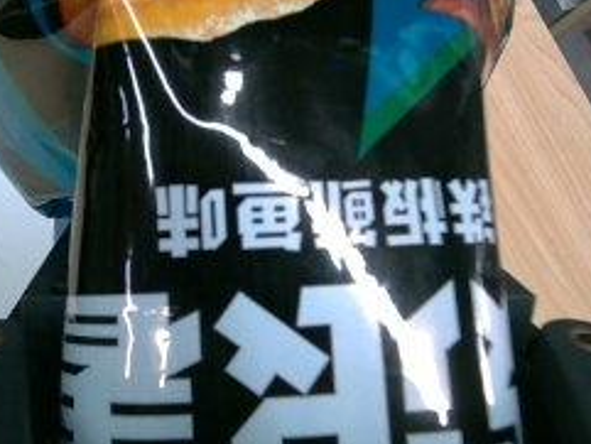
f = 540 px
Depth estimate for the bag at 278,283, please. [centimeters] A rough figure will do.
Approximately 6 cm.
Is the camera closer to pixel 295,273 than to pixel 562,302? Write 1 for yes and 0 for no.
1
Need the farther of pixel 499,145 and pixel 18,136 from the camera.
Pixel 499,145.
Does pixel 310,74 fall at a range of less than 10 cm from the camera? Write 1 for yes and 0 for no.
1
